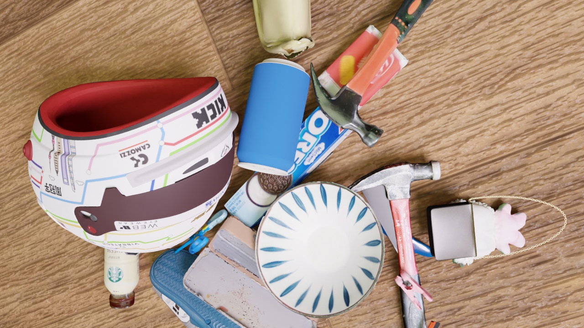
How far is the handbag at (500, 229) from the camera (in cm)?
56.2
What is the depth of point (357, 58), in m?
0.591
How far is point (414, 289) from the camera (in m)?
0.578
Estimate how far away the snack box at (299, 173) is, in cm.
63.3
